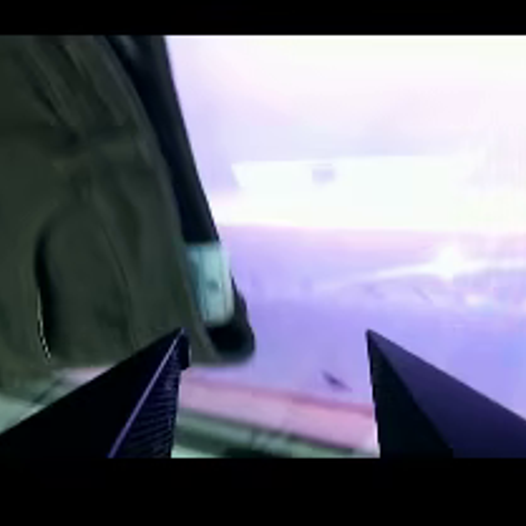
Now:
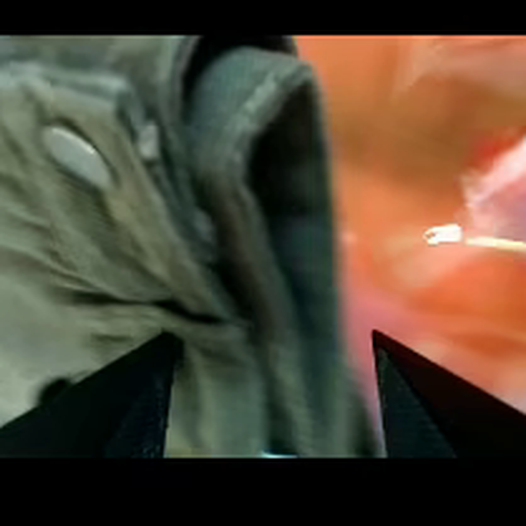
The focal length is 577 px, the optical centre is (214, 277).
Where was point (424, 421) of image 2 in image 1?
on the gripper
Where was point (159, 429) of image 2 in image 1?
on the gripper
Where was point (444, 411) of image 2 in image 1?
on the gripper
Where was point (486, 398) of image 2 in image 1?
on the gripper
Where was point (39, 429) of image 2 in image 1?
on the gripper
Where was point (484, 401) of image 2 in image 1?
on the gripper
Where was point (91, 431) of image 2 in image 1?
on the gripper
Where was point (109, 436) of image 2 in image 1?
on the gripper
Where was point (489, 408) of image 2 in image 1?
on the gripper
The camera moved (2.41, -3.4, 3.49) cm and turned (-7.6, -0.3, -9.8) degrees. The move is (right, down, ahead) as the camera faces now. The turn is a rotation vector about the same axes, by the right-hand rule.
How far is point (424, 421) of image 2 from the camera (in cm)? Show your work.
In image 1: it moves with the camera, so can't triangulate
Depth ≈ 12.6 cm
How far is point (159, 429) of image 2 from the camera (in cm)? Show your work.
In image 1: it moves with the camera, so can't triangulate
Depth ≈ 15.0 cm
